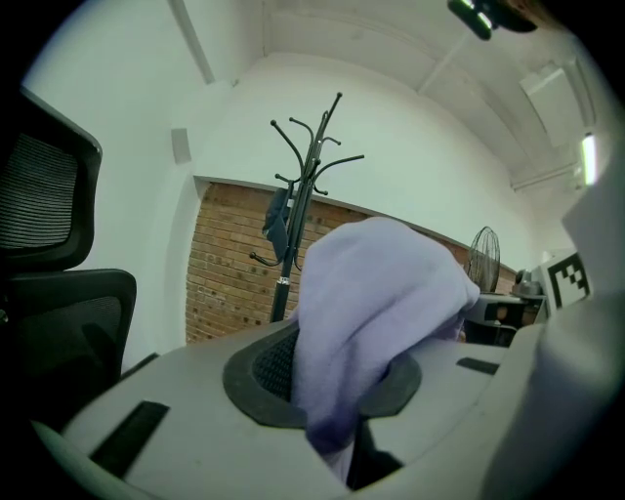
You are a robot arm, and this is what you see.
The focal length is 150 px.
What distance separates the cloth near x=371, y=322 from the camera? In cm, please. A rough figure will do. 8
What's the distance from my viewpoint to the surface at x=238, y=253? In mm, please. 900
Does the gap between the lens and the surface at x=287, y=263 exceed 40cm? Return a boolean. true
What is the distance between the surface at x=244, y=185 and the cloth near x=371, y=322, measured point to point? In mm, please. 998
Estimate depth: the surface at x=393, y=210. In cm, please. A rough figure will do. 84
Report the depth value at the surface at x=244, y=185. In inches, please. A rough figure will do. 33
